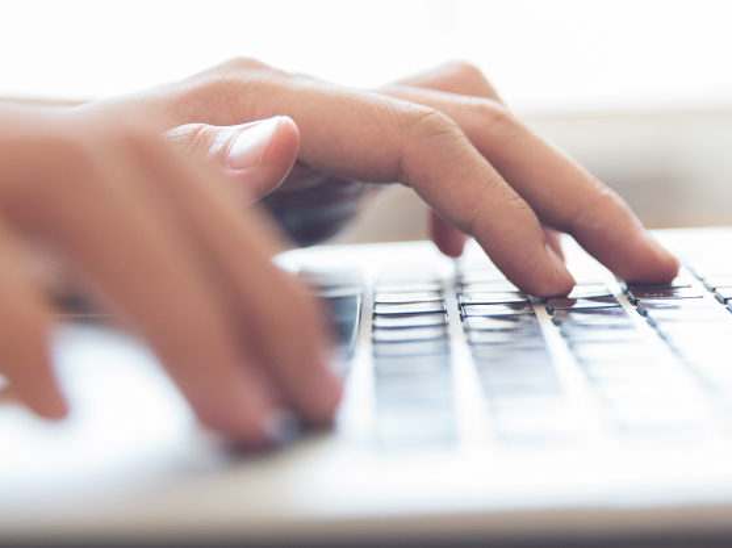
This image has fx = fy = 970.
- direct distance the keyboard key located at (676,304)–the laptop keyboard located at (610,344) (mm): 40
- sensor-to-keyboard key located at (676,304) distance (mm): 215
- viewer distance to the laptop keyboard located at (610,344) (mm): 180
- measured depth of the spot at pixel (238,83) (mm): 274
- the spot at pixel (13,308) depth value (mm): 134
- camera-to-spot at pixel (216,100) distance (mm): 273
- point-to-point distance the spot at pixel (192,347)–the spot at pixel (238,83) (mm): 147
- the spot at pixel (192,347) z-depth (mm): 139
